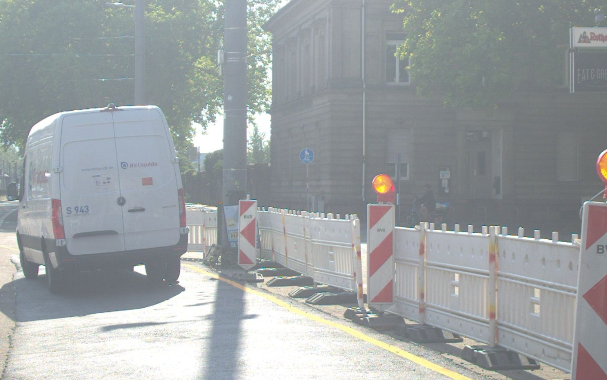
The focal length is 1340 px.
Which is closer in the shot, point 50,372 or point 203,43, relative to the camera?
point 50,372

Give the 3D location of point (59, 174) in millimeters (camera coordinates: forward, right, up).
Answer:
(19161, -3498, 218)

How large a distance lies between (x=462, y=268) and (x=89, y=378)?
3.73 meters

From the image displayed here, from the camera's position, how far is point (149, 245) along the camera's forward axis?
18.9 m

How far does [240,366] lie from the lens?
10521 mm

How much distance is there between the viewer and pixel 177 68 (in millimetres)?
68432

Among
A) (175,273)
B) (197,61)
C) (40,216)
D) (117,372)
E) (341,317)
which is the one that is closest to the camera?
(117,372)

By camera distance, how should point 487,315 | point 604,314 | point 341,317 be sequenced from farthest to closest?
point 341,317
point 487,315
point 604,314

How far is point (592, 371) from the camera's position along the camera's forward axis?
7442mm

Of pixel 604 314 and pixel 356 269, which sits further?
pixel 356 269

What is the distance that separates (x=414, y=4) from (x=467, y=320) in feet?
129

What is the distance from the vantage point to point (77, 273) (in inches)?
763

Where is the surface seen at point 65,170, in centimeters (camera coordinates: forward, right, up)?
(1863, -331, 27)

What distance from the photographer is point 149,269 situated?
20.1 meters

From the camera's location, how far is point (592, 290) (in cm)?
749

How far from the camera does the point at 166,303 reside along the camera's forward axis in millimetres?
16740

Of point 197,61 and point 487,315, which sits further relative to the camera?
point 197,61

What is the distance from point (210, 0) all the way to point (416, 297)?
59.4 m

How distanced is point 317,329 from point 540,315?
3698 millimetres

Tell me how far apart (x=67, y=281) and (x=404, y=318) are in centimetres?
681

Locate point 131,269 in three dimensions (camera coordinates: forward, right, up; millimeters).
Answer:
(19842, -2548, -1162)

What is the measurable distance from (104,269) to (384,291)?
6848mm

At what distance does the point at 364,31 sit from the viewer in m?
54.4
